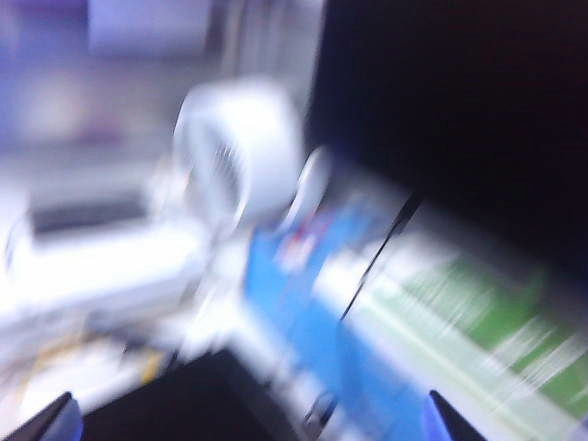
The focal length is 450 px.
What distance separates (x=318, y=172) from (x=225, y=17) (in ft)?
1.109

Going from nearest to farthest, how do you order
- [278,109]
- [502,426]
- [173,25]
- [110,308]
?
1. [502,426]
2. [110,308]
3. [278,109]
4. [173,25]

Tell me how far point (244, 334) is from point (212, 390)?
118mm

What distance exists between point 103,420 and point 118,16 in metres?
0.583

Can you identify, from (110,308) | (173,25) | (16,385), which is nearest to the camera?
(16,385)

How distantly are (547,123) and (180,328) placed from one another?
0.459 metres

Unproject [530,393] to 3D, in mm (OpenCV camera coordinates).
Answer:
(202, 148, 392)

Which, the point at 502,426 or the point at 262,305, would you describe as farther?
the point at 262,305

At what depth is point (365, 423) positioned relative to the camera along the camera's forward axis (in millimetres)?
449

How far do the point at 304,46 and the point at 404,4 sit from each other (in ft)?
1.249

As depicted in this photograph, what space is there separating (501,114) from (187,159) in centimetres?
47.0

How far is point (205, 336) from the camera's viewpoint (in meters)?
0.572

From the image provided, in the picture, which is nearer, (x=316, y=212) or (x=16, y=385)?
(x=16, y=385)

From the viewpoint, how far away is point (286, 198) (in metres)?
0.671

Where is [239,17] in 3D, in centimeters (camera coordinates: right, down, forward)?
(-9.5, -35.4, 79.2)

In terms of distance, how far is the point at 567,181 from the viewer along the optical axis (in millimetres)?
370

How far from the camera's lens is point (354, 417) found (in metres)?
0.460

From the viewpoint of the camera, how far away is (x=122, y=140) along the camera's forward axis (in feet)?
2.671

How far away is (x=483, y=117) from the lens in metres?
0.405

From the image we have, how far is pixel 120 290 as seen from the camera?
62.6cm

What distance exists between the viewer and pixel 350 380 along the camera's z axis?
457 millimetres

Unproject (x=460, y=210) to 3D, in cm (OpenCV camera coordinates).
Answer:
(16.3, -1.0, 44.6)

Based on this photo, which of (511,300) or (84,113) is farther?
(84,113)
